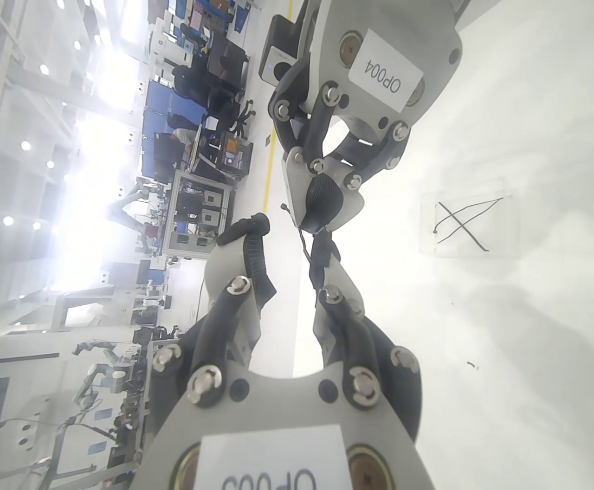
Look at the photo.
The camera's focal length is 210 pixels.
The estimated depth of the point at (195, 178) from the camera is 305 centimetres.
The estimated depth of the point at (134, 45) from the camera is 482 centimetres.
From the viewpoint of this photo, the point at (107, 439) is 346 centimetres away.
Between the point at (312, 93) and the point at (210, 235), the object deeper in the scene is the point at (210, 235).
